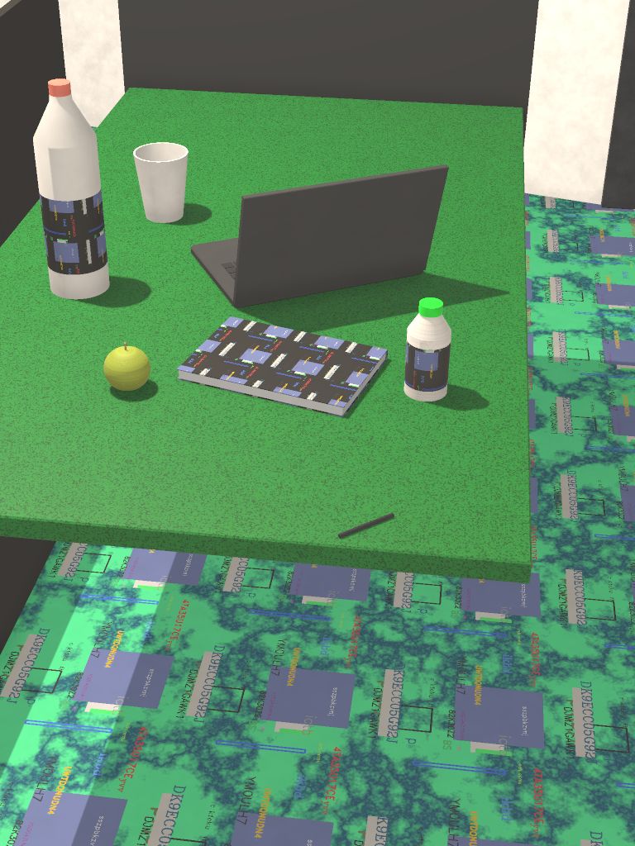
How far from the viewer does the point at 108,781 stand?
230.9 centimetres

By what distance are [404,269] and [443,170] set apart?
0.594ft

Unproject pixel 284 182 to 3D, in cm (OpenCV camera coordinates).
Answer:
(-5.8, -43.0, 224.7)

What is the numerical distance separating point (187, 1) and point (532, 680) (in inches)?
60.90

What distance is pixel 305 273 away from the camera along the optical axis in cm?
183.9

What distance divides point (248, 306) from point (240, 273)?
0.070 metres

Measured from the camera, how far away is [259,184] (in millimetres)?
2237

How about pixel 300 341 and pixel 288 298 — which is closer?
pixel 300 341

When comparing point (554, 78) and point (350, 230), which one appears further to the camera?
point (554, 78)

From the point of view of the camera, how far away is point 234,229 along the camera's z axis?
2.074 meters

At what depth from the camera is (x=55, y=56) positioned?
2635 millimetres

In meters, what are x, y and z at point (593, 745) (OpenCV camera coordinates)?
(0.524, 0.613, 2.392)

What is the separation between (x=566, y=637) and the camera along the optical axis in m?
2.644

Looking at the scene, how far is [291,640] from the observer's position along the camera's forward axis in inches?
103.47

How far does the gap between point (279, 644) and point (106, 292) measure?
1.017 meters

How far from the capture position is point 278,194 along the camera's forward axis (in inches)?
67.31

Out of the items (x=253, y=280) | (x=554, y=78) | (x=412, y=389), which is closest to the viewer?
(x=412, y=389)
